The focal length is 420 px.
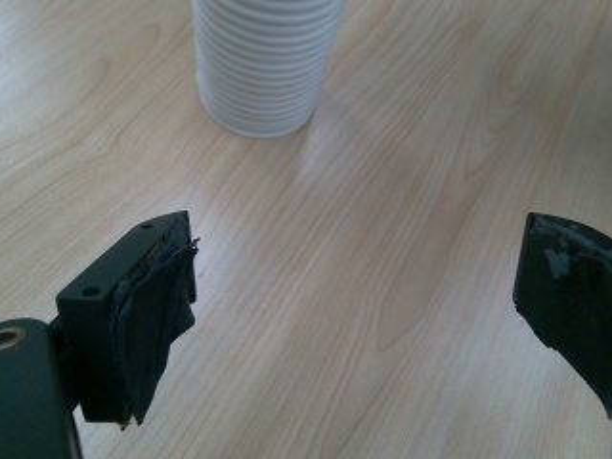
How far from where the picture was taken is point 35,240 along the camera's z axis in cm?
19.9

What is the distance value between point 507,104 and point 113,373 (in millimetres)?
313

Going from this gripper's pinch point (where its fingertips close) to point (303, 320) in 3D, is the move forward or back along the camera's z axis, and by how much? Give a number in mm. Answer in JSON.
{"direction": "forward", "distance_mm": 94}

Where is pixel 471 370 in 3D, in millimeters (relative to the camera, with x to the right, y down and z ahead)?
(85, 72, 210)

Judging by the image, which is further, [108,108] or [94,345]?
[108,108]

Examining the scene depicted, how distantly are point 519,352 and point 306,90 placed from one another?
0.18m

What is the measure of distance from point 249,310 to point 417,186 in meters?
0.13

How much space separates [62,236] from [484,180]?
0.24m

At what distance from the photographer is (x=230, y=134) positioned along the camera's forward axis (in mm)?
244

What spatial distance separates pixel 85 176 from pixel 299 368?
147mm

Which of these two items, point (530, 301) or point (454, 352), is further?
point (454, 352)

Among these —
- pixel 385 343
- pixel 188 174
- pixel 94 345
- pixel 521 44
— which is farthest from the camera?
pixel 521 44

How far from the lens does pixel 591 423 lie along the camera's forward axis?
0.21 meters

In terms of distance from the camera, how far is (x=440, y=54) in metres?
0.31

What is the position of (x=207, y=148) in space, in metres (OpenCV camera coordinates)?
(-0.056, -0.046, 0.237)

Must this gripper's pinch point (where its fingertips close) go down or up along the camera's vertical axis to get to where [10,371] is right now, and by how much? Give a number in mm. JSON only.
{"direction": "down", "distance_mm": 18}

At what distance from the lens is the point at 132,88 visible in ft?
0.81

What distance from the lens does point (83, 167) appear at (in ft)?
0.72

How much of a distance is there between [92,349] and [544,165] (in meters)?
0.30

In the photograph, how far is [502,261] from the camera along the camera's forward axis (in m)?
0.24

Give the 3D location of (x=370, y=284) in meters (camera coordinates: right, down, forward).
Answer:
(0.034, 0.029, 0.220)

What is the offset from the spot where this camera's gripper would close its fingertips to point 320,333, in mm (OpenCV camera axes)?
(-5, 49, 92)

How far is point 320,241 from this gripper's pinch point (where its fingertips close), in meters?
0.11

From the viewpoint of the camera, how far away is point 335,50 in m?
0.29

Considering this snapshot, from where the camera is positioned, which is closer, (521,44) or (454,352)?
(454,352)

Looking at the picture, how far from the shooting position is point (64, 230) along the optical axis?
0.20 metres

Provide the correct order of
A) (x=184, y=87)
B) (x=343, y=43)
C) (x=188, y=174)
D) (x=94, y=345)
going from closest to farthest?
(x=94, y=345) < (x=188, y=174) < (x=184, y=87) < (x=343, y=43)
